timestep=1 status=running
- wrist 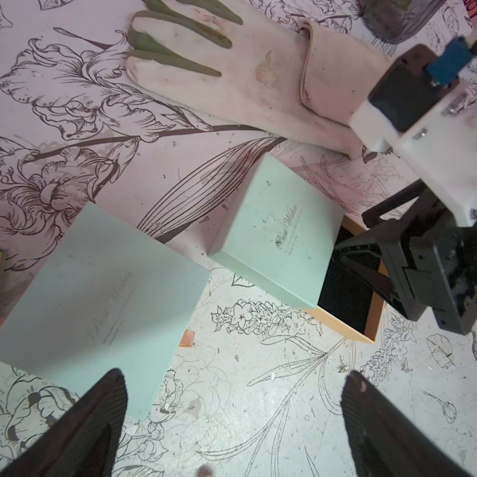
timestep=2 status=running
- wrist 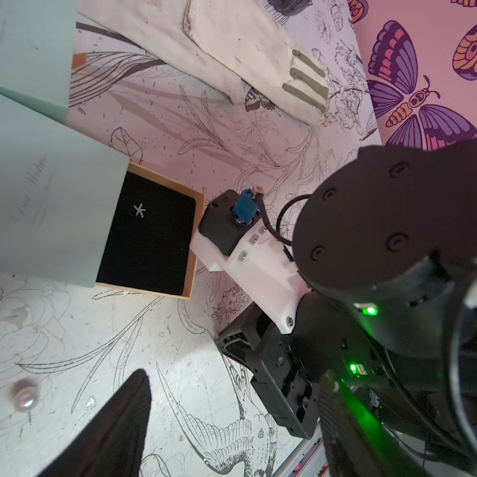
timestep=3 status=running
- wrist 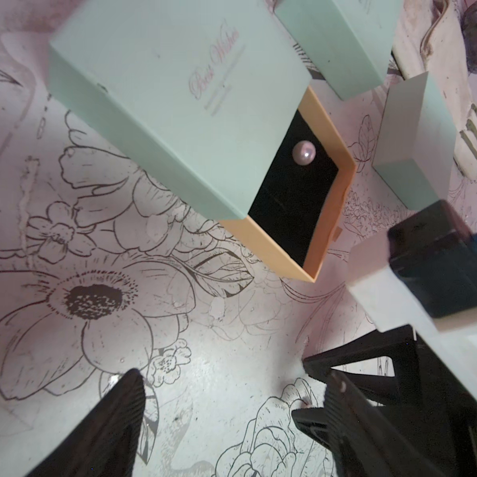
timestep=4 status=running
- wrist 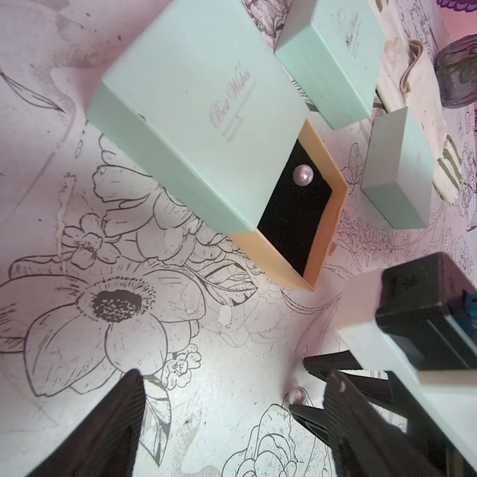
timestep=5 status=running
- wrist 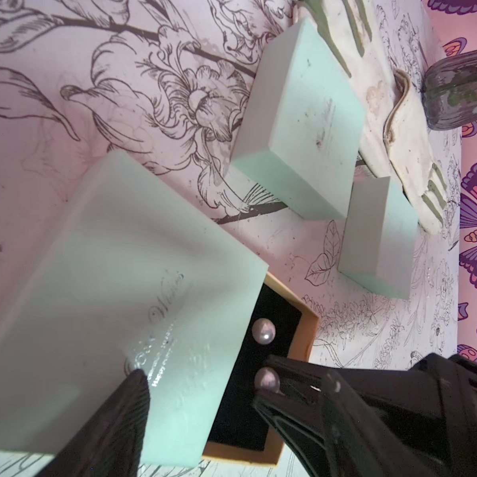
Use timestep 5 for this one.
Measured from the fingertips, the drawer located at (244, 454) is 8.2 cm away.
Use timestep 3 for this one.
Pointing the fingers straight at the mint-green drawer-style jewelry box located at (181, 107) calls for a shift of 2.2 cm left and 8.2 cm up.
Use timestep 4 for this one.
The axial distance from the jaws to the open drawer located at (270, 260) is 8.1 cm.
